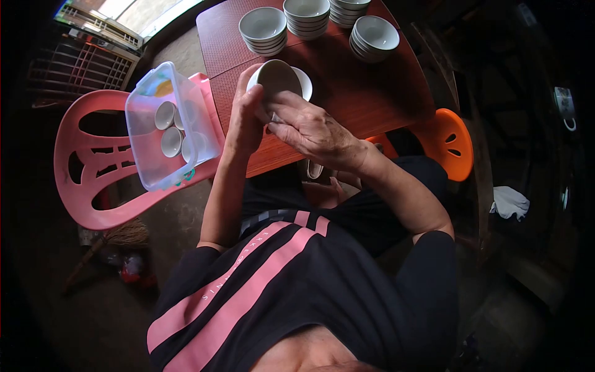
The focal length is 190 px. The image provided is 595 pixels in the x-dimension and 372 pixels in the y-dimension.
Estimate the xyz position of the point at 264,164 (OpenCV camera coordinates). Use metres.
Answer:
(-0.072, -0.044, 0.460)

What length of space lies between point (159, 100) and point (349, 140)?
0.66 meters

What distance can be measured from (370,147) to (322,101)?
0.23 meters

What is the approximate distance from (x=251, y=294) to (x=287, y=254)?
8.5 cm

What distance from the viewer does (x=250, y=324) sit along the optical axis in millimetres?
153

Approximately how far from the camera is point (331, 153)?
0.709 ft

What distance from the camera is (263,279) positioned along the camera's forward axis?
0.705ft

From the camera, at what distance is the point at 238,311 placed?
0.558 feet

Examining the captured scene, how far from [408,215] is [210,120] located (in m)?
0.58

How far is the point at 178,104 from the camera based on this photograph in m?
0.37

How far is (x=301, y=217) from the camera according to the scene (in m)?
0.42

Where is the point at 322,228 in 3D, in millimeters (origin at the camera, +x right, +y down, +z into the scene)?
(57, 93, 373)

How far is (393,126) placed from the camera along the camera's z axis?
0.43 metres

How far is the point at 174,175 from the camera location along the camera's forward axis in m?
0.41

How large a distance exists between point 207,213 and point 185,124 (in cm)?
22.7

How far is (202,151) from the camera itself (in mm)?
503

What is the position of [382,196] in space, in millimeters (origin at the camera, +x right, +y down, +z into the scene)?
(132, 21, 263)
